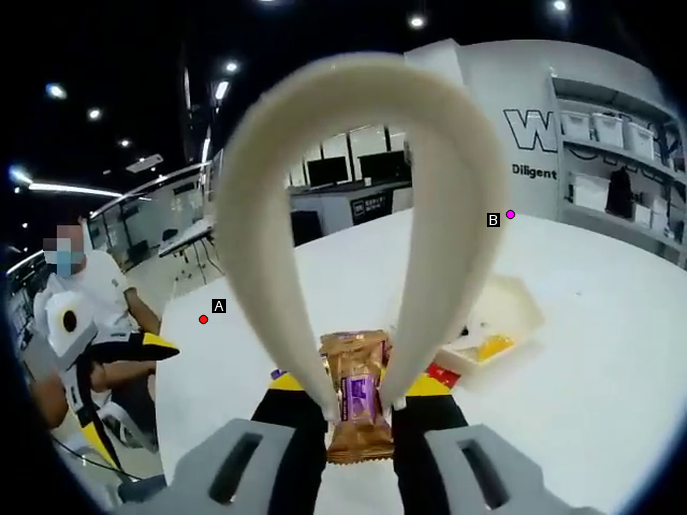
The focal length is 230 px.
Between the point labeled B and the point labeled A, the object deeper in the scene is the point labeled B.
